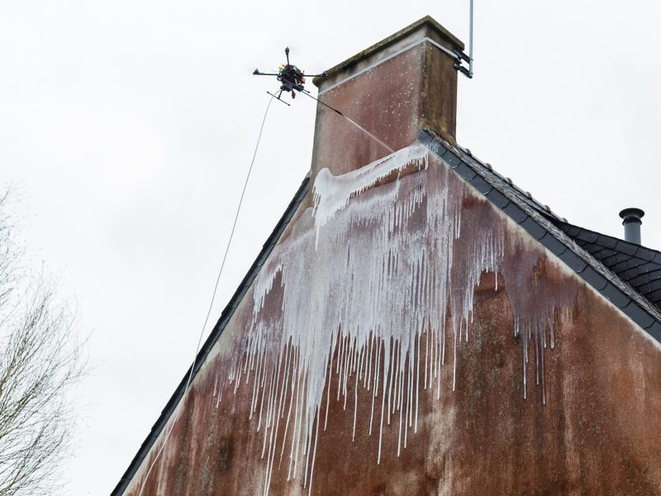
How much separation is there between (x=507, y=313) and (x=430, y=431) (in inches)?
48.1

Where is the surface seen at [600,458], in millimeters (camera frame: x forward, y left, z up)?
(6645, -1938, -1511)

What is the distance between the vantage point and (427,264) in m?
8.77

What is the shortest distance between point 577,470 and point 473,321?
171cm

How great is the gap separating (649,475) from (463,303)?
2.38 m

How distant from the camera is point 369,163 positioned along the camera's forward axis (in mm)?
10094

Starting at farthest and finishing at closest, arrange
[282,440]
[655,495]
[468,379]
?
[282,440], [468,379], [655,495]

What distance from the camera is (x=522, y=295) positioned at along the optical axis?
7.71m

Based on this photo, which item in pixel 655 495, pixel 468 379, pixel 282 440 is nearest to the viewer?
pixel 655 495

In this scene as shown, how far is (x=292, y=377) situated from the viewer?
9.80 meters

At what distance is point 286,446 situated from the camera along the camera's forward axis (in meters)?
9.45

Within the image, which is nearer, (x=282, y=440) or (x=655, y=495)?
(x=655, y=495)

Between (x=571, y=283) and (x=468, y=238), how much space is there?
4.35 ft

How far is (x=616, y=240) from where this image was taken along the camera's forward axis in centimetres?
822

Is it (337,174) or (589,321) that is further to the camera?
(337,174)

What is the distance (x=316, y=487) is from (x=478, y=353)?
7.33 ft

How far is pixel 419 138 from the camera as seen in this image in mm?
9547

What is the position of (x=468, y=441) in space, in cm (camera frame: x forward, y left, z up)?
(758, -113, -158)

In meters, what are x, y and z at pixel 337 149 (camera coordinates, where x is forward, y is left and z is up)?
(10.70, -0.08, 1.14)

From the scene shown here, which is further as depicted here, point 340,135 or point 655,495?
point 340,135

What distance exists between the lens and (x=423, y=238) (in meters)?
8.94

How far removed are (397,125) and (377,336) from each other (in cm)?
239

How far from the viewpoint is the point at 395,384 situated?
8.52m
